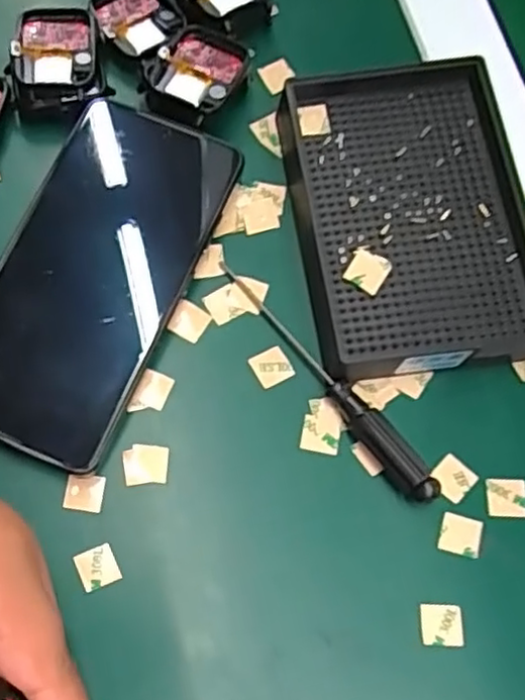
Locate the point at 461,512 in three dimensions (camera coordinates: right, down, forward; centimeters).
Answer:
(7.9, 6.9, 28.6)

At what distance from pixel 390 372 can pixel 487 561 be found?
0.280 ft

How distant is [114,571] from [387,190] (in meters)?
0.202

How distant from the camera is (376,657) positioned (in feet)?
0.849

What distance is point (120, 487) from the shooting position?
0.885 feet

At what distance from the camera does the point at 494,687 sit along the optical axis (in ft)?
0.849

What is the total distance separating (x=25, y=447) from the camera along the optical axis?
26.0 cm

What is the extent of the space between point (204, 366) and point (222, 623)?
0.355 feet

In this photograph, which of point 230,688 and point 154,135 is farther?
point 154,135

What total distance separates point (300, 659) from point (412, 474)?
0.084m

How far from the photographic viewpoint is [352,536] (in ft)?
0.909

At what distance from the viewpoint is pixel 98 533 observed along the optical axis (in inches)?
10.24

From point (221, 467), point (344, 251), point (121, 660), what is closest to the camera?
point (121, 660)

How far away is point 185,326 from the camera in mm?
300

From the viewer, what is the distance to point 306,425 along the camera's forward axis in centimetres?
29.2

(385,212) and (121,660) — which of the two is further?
(385,212)

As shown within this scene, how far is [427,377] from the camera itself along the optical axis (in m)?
0.307

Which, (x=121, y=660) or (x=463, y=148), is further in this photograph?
(x=463, y=148)

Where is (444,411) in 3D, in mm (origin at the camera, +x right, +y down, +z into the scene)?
(75, 29, 305)

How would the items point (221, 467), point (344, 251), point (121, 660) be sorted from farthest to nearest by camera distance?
point (344, 251), point (221, 467), point (121, 660)

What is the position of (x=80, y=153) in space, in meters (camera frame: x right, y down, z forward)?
(-0.084, -0.087, 0.315)

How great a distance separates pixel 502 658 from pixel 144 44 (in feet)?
1.037

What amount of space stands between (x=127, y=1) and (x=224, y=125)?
9.1cm
